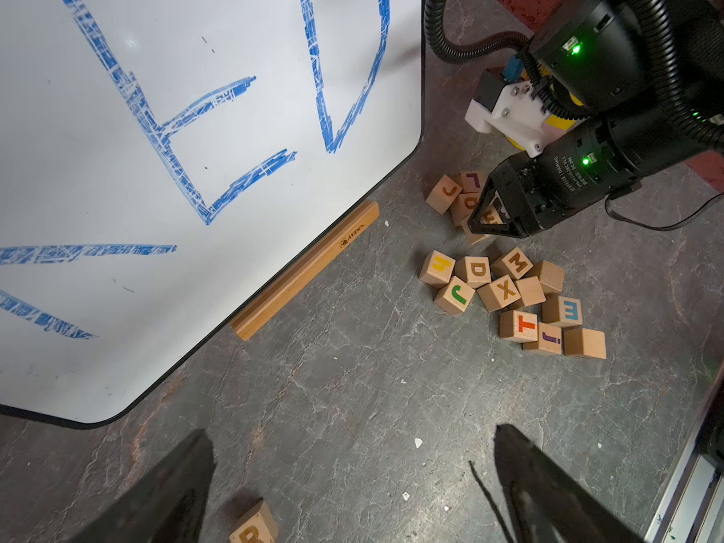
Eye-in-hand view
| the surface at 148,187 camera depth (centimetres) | 18.2 |
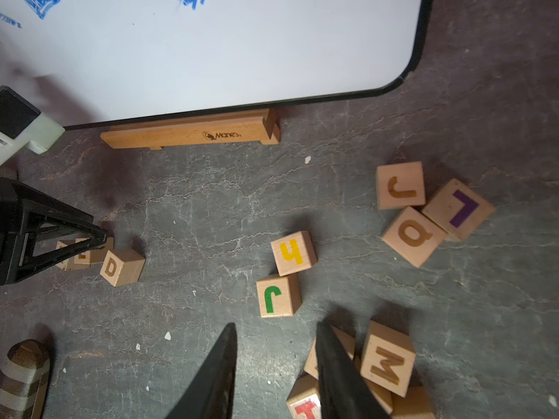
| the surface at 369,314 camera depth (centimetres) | 20.1 |
